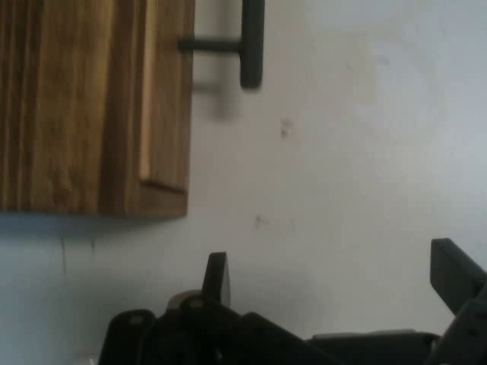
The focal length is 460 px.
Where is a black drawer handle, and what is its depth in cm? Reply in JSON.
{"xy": [249, 42], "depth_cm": 28.9}
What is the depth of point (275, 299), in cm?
34.4
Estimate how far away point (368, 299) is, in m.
0.34
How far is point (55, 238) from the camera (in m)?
0.36
